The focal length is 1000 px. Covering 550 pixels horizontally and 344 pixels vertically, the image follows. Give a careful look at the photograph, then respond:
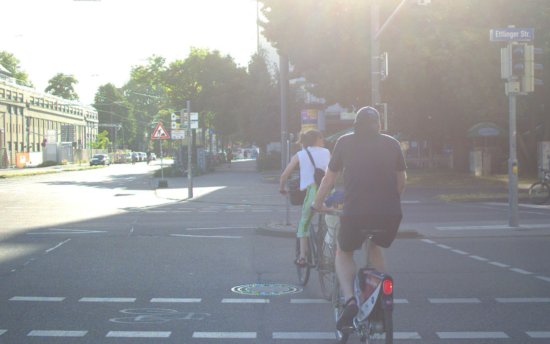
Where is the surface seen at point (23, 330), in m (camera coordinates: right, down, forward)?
(-2.15, 1.35, 8.59)

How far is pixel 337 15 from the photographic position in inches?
1506

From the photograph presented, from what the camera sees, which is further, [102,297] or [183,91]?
[183,91]

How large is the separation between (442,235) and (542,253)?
244 cm

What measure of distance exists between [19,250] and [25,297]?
4.53m

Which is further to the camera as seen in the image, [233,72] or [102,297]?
[233,72]

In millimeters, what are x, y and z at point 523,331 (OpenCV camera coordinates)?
(2114, 1347, 8538)

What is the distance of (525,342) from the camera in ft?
26.5

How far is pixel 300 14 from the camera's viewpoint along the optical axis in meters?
38.5

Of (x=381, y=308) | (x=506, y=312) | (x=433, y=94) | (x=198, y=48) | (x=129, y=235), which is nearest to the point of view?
(x=381, y=308)

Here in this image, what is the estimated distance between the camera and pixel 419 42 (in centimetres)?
3629

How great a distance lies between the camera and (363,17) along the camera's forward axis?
3752 cm

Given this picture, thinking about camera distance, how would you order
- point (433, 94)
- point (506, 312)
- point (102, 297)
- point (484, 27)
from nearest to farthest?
point (506, 312) < point (102, 297) < point (484, 27) < point (433, 94)

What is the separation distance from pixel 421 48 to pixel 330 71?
361cm

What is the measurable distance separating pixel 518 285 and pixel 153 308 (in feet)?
13.8

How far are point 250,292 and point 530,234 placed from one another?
7.11 m

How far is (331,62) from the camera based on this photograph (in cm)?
3769

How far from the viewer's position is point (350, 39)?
3780 cm

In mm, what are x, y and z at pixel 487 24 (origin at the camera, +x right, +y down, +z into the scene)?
(7319, -5048, 34458)

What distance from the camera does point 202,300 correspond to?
33.3 ft

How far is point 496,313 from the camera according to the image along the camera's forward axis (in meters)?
9.40

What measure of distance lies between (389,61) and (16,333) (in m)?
29.7
